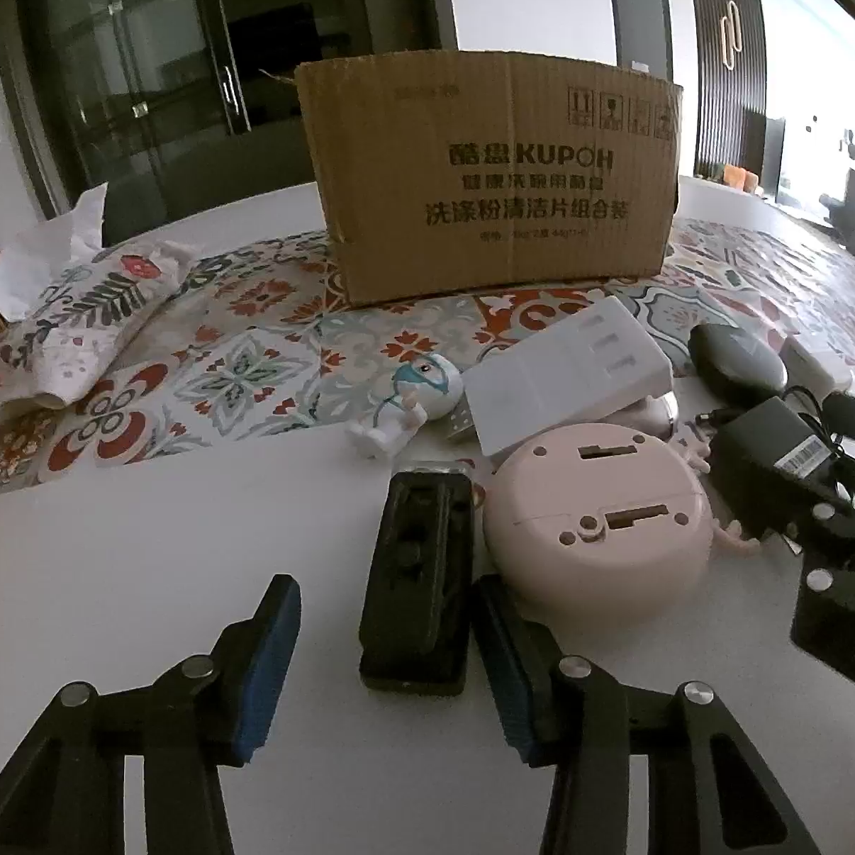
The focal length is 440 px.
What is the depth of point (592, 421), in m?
0.14
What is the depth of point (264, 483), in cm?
17.3
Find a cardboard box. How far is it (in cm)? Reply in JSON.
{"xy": [462, 167], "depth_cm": 18.6}
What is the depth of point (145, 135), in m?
1.04
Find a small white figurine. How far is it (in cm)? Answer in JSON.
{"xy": [427, 384], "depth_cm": 16.3}
